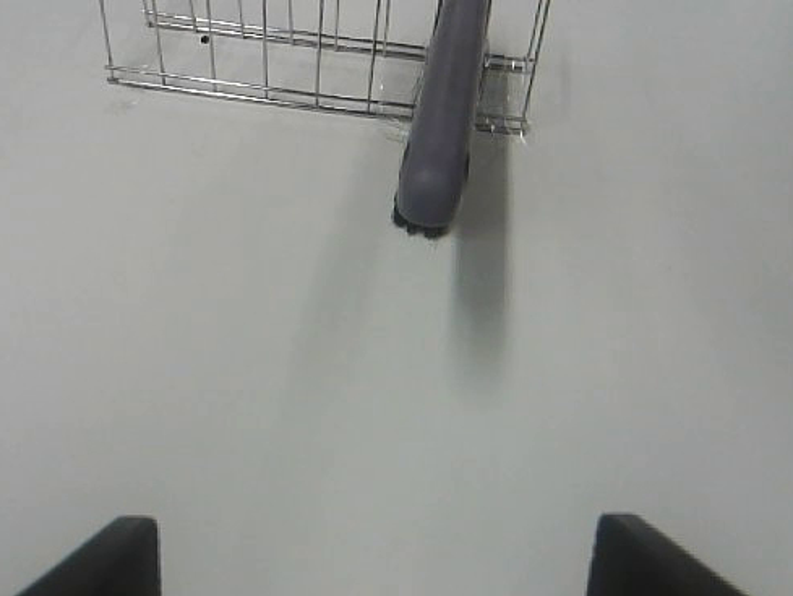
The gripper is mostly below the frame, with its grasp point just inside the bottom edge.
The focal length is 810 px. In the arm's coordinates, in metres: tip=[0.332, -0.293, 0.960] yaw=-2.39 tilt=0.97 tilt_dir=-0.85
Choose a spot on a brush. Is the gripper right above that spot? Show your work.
Brush: at (440, 114)
Where the gripper would land: below the picture
Offset right in the picture ≈ 0.040 m
Offset up in the picture ≈ 0.251 m
Picture right, in the arm's axes = (cos(yaw), sin(yaw)) = (cos(-2.39), sin(-2.39)) = (-0.731, -0.683)
Picture up, in the arm's axes = (-sin(yaw), cos(yaw)) = (0.683, -0.731)
Move = offset right * picture right + offset up * picture up = 0.040 * (-0.731, -0.683) + 0.251 * (0.683, -0.731) = (0.142, -0.211) m
Goal = tip + move = (0.332, -0.293) + (0.142, -0.211) = (0.474, -0.504) m
Distance to move = sqrt(0.142^2 + (-0.211)^2) = 0.254 m
Lined up (within 0.02 m)? 0.254 >= 0.02, so no
